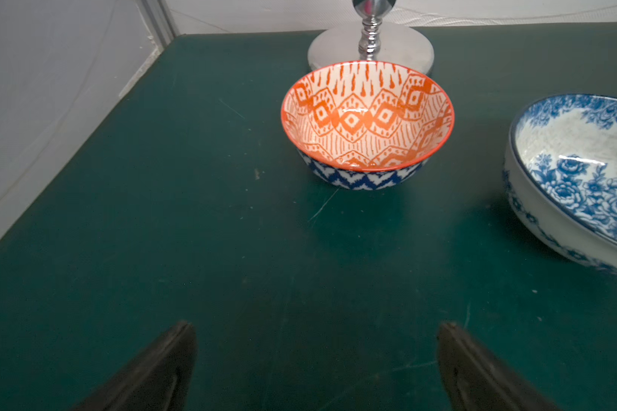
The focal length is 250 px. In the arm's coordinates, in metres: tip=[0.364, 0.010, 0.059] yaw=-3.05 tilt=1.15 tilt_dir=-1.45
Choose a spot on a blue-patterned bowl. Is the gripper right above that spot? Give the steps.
Blue-patterned bowl: at (591, 174)
Where the gripper would land: (322, 359)
Offset right in the image ≈ 0.197 m
Offset up in the image ≈ 0.105 m
Image right, in the arm's axes = (cos(yaw), sin(yaw)) = (cos(-3.05), sin(-3.05)) = (-0.996, -0.091)
Image up, in the arm's axes = (-sin(yaw), cos(yaw)) = (0.091, -0.996)
Move = offset right * image right + offset up * image up = 0.197 * (-0.996, -0.091) + 0.105 * (0.091, -0.996) = (-0.187, -0.123) m
New position = tip + move = (0.364, 0.010) + (-0.187, -0.123) = (0.177, -0.113) m
Length of the move = sqrt((-0.187)^2 + (-0.123)^2) = 0.224 m
Lined up (within 0.02 m)? 0.224 >= 0.02, so no
